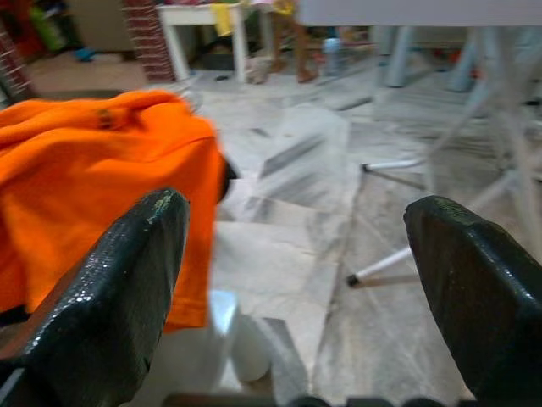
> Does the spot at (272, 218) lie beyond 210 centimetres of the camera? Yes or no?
No.
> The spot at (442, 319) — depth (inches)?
Around 3.3 inches.
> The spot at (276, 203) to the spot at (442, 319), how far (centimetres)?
Around 110.1 centimetres.
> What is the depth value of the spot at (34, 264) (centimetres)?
Around 18.4 centimetres.
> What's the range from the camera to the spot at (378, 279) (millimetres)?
Around 938 millimetres.
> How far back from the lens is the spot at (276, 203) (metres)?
Around 1.184 metres.
